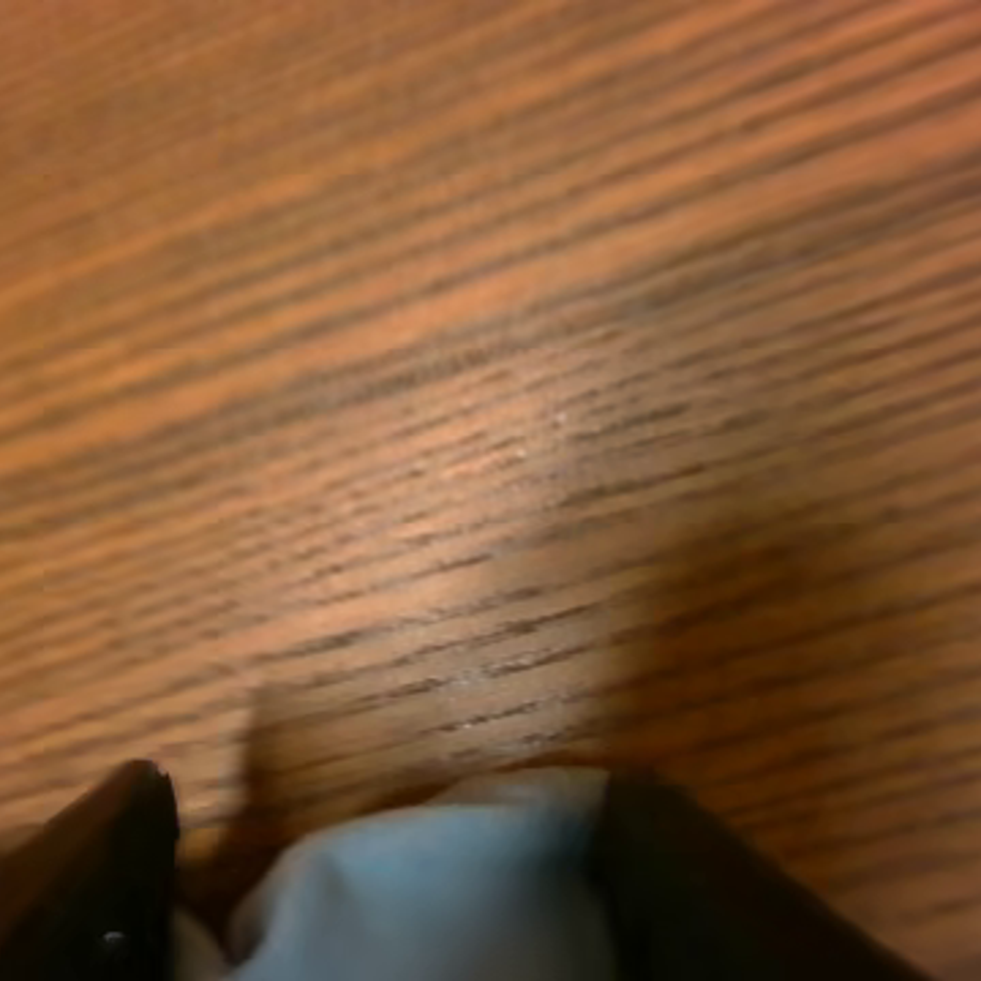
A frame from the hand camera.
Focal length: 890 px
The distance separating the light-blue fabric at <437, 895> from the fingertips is 0.7 in.
